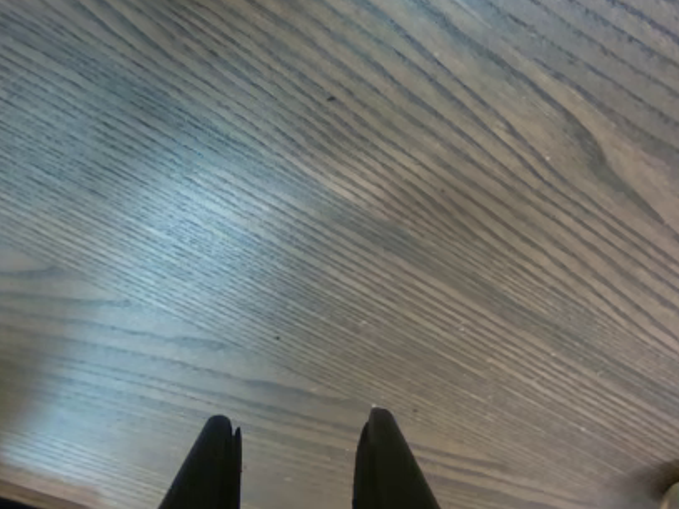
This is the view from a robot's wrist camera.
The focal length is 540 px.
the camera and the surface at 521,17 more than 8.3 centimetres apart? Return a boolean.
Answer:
true
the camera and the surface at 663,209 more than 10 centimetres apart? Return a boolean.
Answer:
true
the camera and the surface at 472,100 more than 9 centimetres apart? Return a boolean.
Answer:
true
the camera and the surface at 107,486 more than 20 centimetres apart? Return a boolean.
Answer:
true
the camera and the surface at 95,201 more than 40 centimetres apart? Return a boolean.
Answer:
false
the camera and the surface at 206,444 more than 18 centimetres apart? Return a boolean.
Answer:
false
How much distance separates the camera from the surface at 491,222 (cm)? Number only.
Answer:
21.0
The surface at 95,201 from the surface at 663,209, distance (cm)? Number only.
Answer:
20.8
